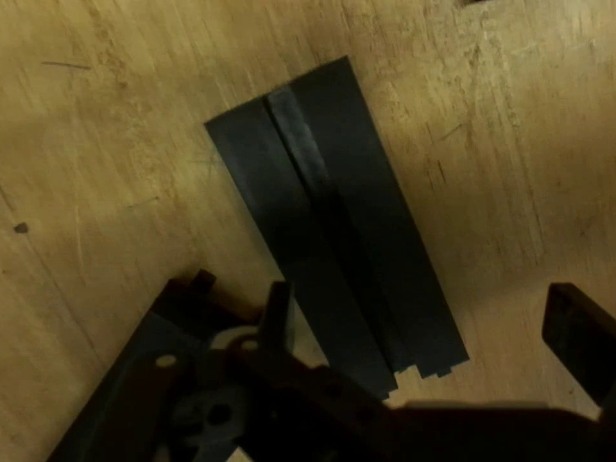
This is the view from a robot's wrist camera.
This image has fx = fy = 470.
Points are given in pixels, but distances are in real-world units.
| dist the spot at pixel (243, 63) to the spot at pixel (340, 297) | 109mm. |
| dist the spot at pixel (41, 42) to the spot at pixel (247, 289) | 134mm. |
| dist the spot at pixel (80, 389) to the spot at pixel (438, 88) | 228mm. |
